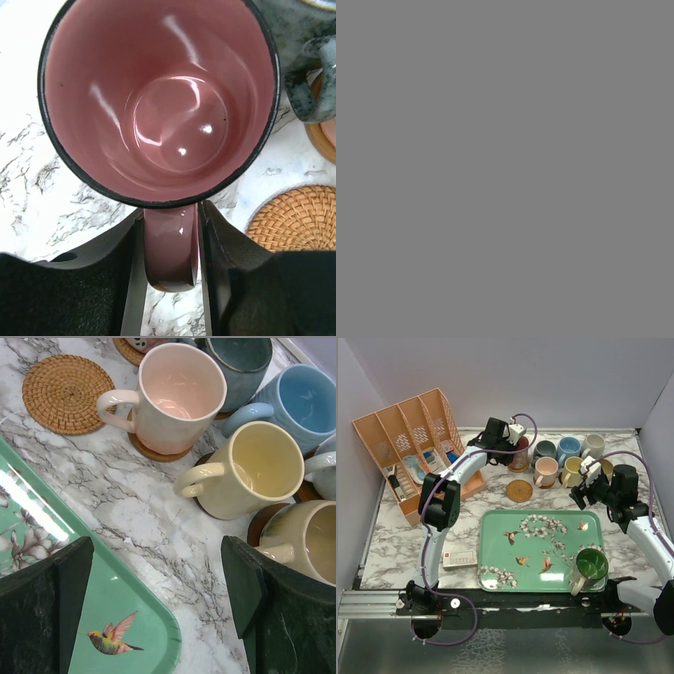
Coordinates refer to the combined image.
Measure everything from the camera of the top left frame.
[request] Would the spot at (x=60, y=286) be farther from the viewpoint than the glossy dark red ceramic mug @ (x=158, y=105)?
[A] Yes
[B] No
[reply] [B]
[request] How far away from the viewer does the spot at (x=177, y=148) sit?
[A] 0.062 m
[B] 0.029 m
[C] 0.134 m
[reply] [C]
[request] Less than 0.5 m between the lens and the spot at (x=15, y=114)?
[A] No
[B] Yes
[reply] [B]
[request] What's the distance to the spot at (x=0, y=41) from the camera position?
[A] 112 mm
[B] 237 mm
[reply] [B]
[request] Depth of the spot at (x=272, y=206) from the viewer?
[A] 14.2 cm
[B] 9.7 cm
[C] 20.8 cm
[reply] [C]
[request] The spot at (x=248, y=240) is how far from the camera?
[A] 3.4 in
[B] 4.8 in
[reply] [A]
